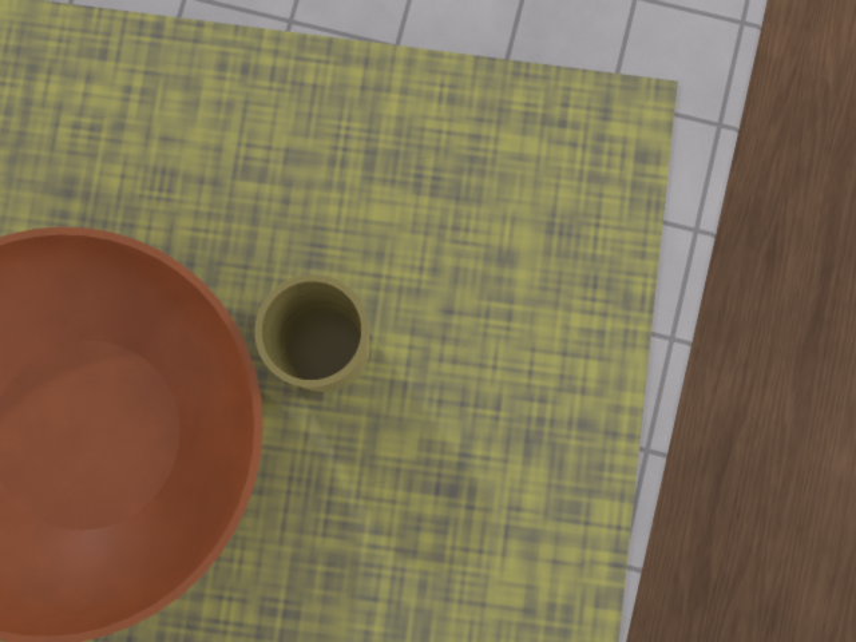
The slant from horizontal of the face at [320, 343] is 0 deg.
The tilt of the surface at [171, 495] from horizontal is 34 deg.
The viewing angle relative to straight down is 8 deg.
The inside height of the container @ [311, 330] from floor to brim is 2.3 in.
